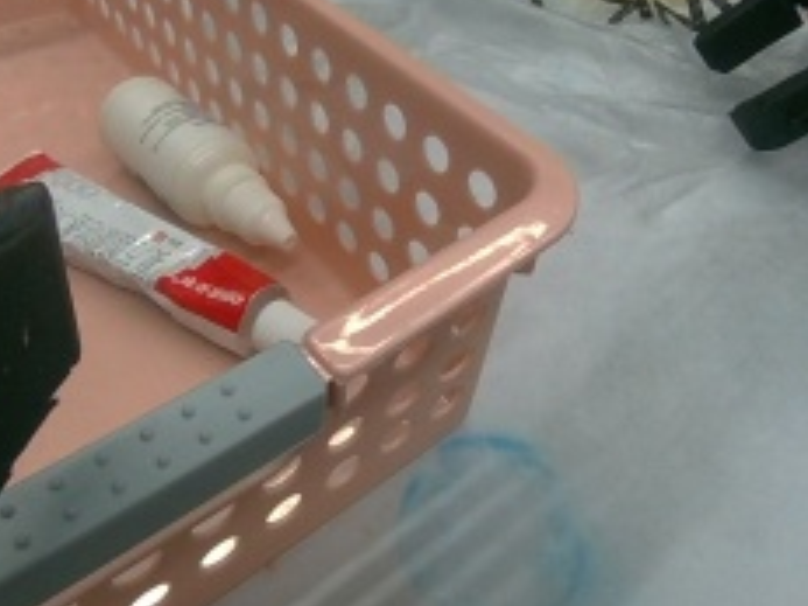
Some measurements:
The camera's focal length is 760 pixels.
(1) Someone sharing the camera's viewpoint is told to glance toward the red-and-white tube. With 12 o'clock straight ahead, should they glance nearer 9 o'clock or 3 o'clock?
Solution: 9 o'clock
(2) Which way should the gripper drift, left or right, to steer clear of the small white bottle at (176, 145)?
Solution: right
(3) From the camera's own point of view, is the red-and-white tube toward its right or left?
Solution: left
